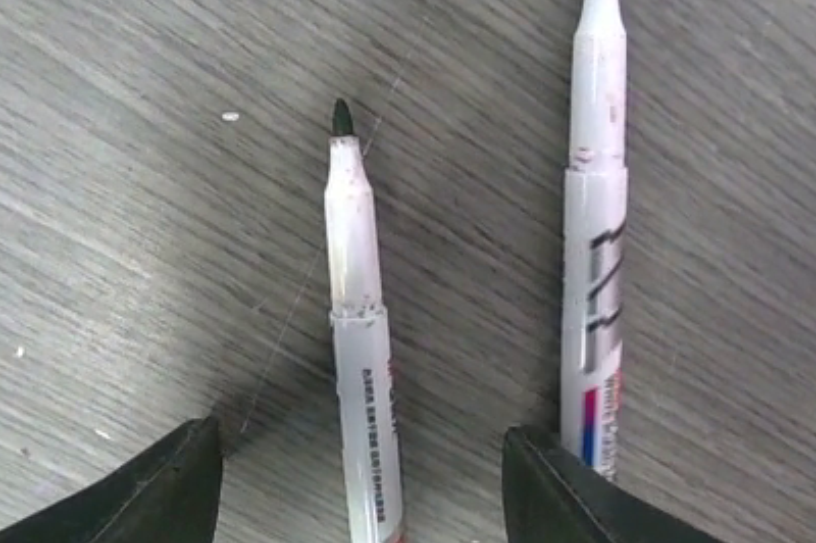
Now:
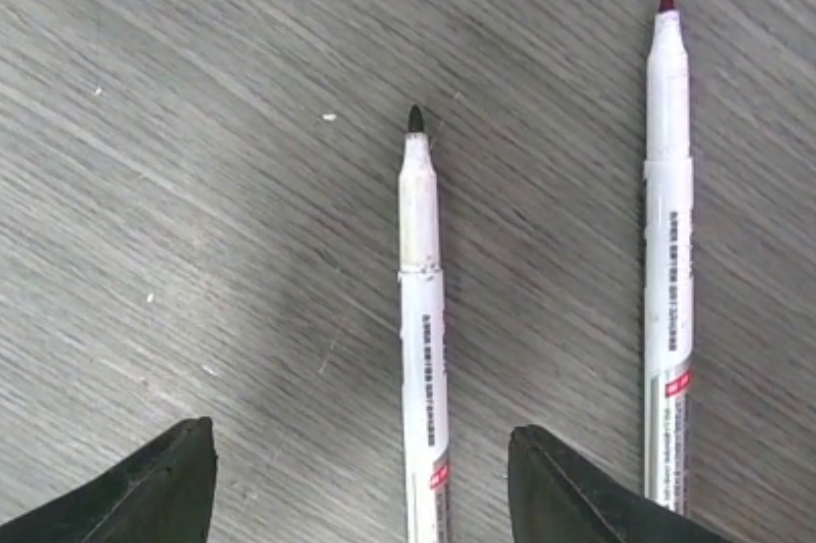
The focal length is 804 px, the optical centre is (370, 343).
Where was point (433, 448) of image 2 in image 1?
[383, 524]
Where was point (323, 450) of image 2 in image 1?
[251, 520]
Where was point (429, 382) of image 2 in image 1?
[374, 449]
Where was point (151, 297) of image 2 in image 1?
[22, 350]
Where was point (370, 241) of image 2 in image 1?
[293, 273]
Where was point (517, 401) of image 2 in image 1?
[483, 454]
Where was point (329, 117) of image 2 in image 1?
[230, 117]
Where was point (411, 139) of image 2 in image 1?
[337, 146]
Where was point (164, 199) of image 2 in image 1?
[24, 228]
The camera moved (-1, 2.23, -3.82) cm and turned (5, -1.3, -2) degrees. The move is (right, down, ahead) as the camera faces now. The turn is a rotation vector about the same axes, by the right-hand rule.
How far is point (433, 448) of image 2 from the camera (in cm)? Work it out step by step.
Match in image 1: (383, 524)
Lens distortion: small
With the camera's turn undone = (383, 524) rotated by (-5, 1.3, 2) degrees = (394, 600)
Parallax in y = 600 - 448 = 152 px
Pixels from centre = 600 - 343 = 257 px
Depth = (focal length × move down - pixels from centre × move ahead) / parallax = (804 × 2.23 - 257 × (-3.82)) / 152 = (1792.92 - (-981.74)) / 152 = 2774.66 / 152 = 18.3 cm
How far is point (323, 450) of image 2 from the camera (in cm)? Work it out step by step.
Match in image 1: (251, 520)
Lens distortion: small
With the camera's turn undone = (251, 520) rotated by (-5, 1.3, 2) degrees = (260, 590)
Parallax in y = 590 - 450 = 140 px
Pixels from centre = 590 - 343 = 247 px
Depth = (focal length × move down - pixels from centre × move ahead) / parallax = (804 × 2.23 - 247 × (-3.82)) / 140 = (1792.92 - (-943.54)) / 140 = 2736.46 / 140 = 19.5 cm
